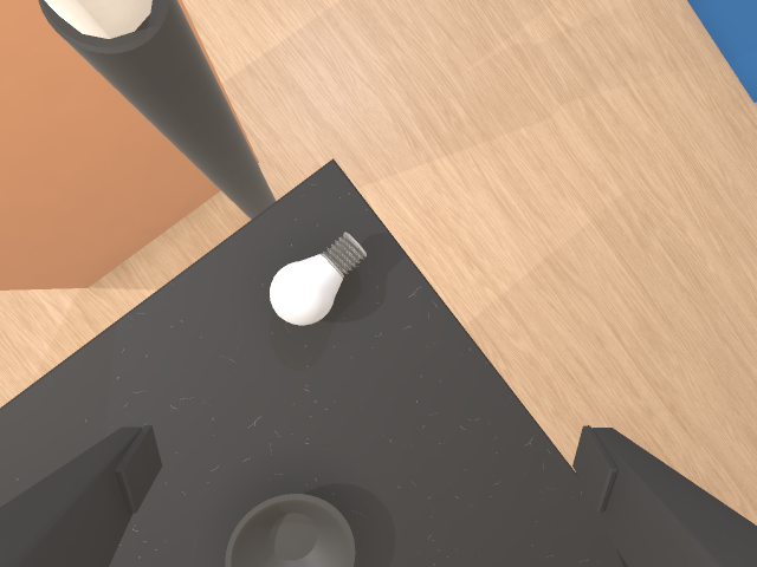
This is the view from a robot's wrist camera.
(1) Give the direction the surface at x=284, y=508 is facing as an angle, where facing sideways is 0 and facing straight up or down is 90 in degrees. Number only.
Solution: 45
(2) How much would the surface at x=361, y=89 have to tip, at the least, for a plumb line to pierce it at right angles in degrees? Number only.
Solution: 0
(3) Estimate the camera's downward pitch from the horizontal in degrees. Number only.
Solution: 82
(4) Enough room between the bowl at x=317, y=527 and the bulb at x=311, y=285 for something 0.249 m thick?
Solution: No.
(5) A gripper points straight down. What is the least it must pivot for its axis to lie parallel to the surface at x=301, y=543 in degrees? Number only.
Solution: 90
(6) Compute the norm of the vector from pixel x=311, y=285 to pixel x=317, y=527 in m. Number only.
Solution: 0.202
